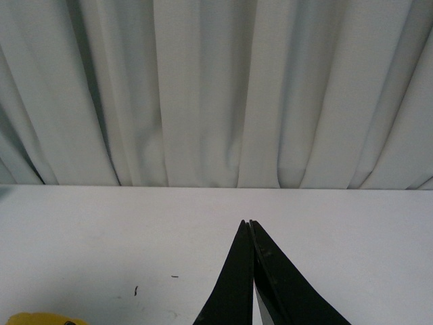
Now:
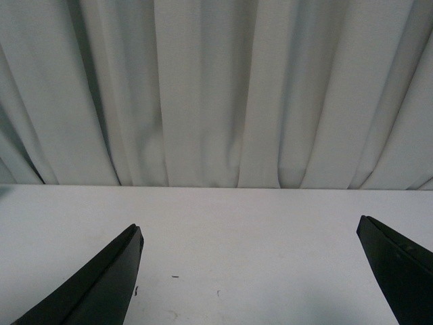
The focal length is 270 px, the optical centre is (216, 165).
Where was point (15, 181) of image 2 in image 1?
[15, 182]
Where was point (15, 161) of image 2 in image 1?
[15, 161]
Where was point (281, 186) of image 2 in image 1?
[280, 186]
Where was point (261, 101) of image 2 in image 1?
[260, 101]
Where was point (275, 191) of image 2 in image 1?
[274, 191]
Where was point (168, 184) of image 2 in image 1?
[167, 184]
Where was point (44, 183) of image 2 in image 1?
[44, 183]
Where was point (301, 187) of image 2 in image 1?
[300, 187]
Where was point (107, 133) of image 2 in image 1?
[107, 133]
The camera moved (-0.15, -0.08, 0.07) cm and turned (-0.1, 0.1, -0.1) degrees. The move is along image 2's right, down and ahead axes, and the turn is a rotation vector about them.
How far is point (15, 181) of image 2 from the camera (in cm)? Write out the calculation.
Same point in image 1: (15, 182)
Lens distortion: small
Corrected for the turn = (15, 182) rotated by (0.1, -0.1, 0.1) degrees = (14, 181)
Parallax in x = 14 − 15 = -1 px, too small to triangulate
Estimated depth ≈ 57.3 cm
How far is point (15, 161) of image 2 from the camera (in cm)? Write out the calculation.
Same point in image 1: (15, 161)
Lens distortion: small
Corrected for the turn = (15, 161) rotated by (0.1, -0.1, 0.1) degrees = (14, 160)
Parallax in x = 14 − 15 = -1 px, too small to triangulate
Estimated depth ≈ 53.4 cm
